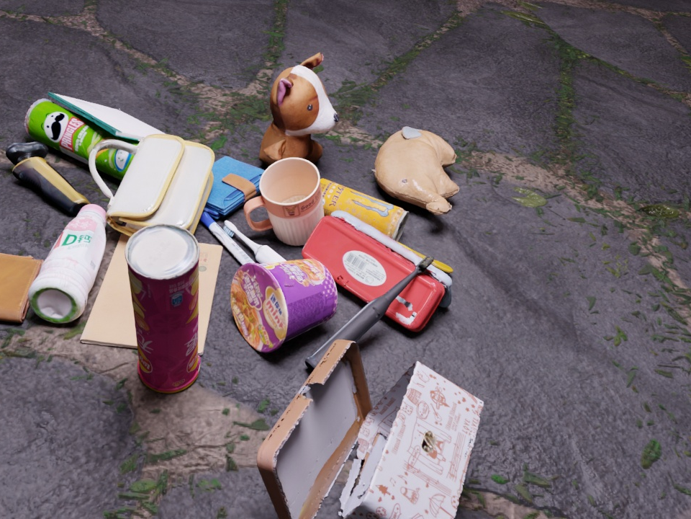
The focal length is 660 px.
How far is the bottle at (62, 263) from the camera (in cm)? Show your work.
Edge pixels: (98, 205), (47, 321)
True span across the line of sight ≈ 16.4 cm
Span in the image = √((98 − 47)² + (321 − 205)²) = 127 px
Depth = focal length × true span / span in the image = 660 × 16.4 / 127 = 85.2 cm
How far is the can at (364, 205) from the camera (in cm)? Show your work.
Edge pixels: (322, 193), (404, 223)
True span across the line of sight ≈ 13.4 cm
Span in the image = √((404 − 322)² + (223 − 193)²) = 87 px
Depth = focal length × true span / span in the image = 660 × 13.4 / 87 = 101.7 cm
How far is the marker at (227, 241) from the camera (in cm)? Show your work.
Edge pixels: (201, 213), (250, 263)
True span across the line of sight ≈ 9.9 cm
Span in the image = √((250 − 201)² + (263 − 213)²) = 70 px
Depth = focal length × true span / span in the image = 660 × 9.9 / 70 = 93.3 cm
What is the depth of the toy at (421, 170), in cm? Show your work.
Edge pixels: (376, 155), (459, 189)
True span across the line of sight ≈ 14.6 cm
Span in the image = √((459 − 376)² + (189 − 155)²) = 90 px
Depth = focal length × true span / span in the image = 660 × 14.6 / 90 = 107.1 cm
